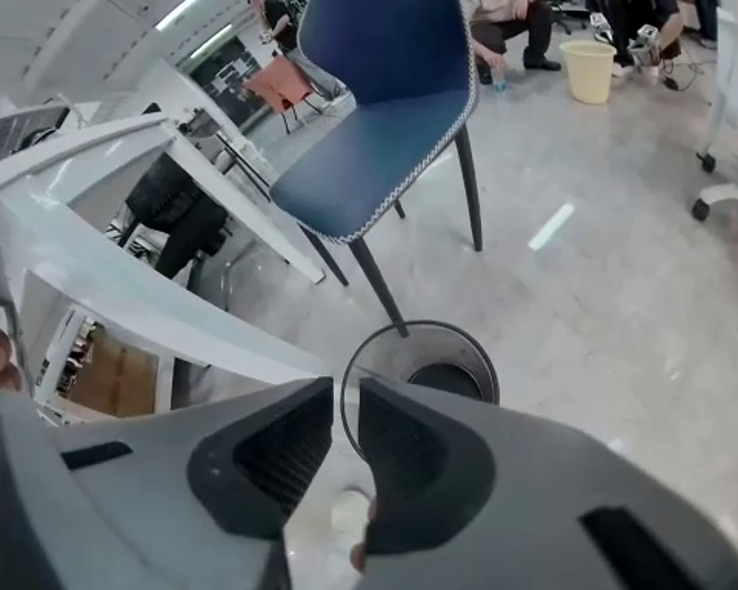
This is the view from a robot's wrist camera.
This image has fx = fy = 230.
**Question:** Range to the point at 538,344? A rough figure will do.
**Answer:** 49 cm

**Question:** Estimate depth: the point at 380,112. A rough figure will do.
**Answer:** 44 cm

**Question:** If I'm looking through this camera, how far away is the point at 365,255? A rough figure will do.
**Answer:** 39 cm

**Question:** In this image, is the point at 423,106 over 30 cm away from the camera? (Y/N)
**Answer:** Y

